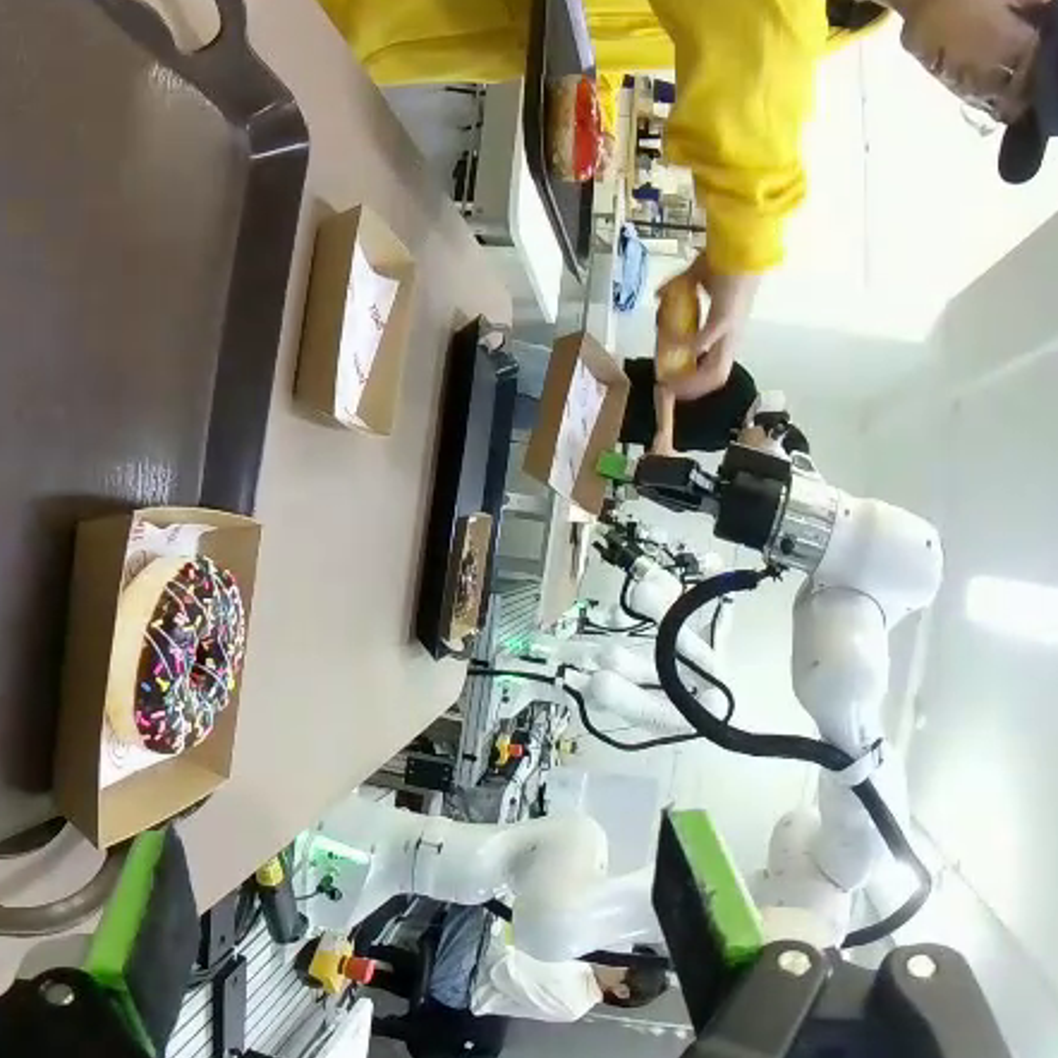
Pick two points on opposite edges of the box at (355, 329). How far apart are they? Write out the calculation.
Real size ≈ 15.6 cm
Edge pixels: (342, 425), (372, 214)
Apparent size = √((372 - 342)² + (425 - 214)²) = 213 px
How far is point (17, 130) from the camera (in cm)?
26.5
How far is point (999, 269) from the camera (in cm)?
314.0
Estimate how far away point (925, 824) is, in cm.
333.3
